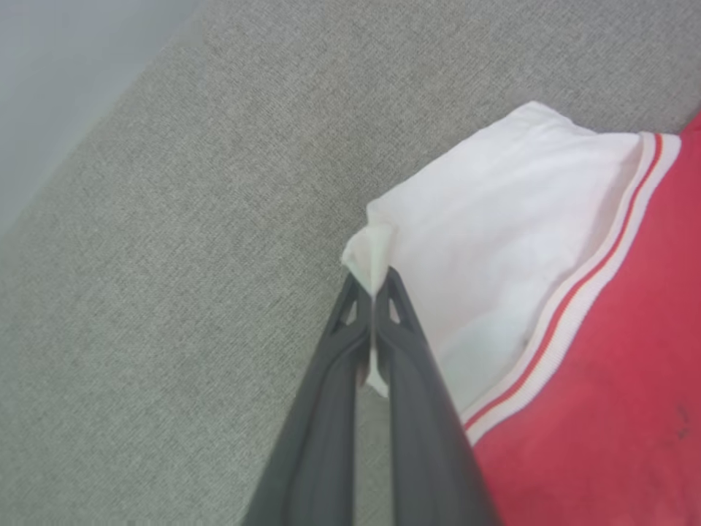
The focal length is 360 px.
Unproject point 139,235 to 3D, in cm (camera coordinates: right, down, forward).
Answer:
(-10.3, -1.4, 18.5)

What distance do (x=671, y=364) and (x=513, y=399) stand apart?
0.225ft

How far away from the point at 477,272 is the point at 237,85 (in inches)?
5.93

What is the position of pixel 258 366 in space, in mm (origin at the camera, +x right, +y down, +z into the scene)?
(-41, 46, 167)

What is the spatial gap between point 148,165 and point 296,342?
118 millimetres

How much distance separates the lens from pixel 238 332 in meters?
0.170

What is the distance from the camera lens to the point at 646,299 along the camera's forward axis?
140mm

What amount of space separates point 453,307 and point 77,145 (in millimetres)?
218

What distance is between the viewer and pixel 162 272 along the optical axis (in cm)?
18.0

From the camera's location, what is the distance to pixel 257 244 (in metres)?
0.171

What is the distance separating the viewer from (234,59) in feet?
0.609

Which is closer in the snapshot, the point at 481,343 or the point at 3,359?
the point at 481,343

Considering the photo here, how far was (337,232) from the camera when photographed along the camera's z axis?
0.164 m

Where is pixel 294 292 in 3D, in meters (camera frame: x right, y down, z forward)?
(-0.025, 0.013, 0.166)

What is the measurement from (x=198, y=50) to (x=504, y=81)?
0.158 meters

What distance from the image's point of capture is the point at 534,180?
15.4 centimetres

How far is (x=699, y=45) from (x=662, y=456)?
0.616 feet

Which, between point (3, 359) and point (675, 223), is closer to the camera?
point (675, 223)

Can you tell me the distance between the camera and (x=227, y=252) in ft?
0.570

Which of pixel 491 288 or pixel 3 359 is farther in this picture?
pixel 3 359

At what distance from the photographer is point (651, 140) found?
0.454 feet
